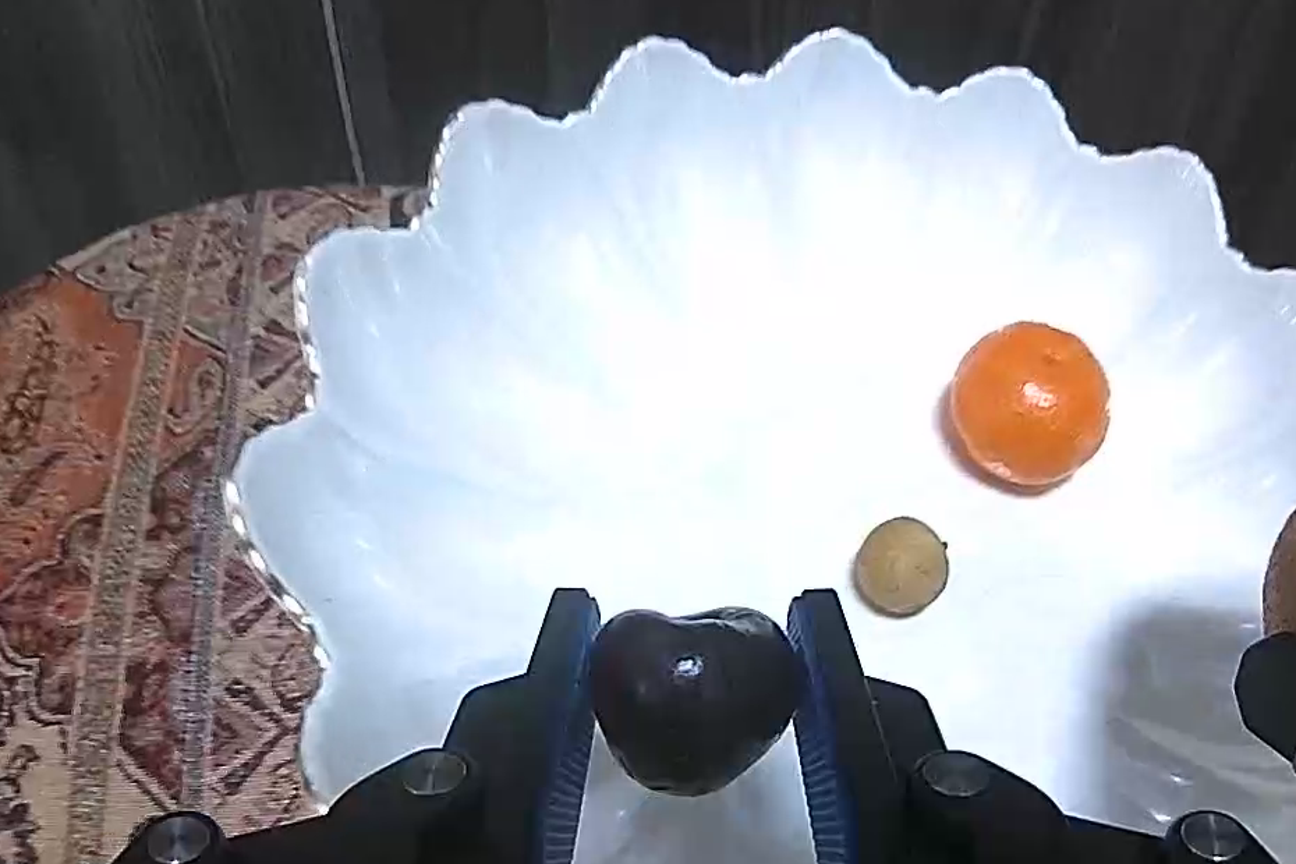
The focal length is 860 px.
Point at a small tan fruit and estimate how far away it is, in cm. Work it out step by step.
Position in the image: (902, 566)
Opposite edges: (864, 605), (936, 533)
Size in the image = √((936 - 864)² + (605 - 533)²) = 102 px
True size ≈ 2.4 cm
Distance from the camera = focal length · true size / size in the image = 860 · 2.4 / 102 = 20.2 cm
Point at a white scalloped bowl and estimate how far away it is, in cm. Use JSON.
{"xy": [480, 342], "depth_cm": 22.3}
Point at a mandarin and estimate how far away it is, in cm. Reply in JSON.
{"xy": [1024, 406], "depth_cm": 21.1}
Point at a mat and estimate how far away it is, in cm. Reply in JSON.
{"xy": [49, 507], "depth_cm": 20.5}
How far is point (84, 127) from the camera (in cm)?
33.3
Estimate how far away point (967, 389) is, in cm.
22.0
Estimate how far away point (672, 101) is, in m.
0.251
